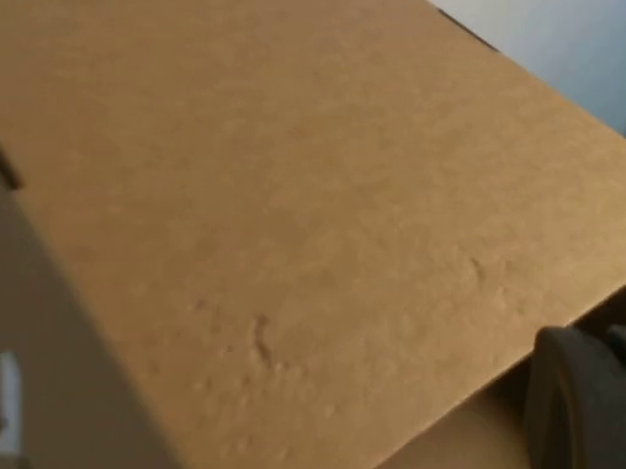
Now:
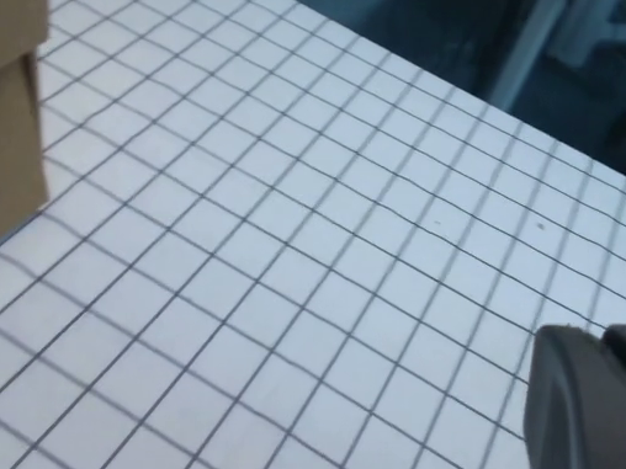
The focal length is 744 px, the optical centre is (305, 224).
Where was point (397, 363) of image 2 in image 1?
out of view
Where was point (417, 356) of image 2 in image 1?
out of view
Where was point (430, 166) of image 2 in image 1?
out of view
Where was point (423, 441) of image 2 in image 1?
out of view
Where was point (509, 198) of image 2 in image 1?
out of view
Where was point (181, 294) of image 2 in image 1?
out of view
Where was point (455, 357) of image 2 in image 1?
out of view
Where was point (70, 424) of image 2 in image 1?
out of view
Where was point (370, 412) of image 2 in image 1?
out of view
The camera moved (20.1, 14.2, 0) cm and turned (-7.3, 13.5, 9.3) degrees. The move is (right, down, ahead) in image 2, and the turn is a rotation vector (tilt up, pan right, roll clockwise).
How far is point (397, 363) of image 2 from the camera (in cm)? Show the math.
In image 1: out of view, so can't triangulate
Depth by eye ≈ 50.7 cm
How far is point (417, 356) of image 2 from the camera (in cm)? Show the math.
In image 1: out of view, so can't triangulate
Depth by eye ≈ 51.4 cm
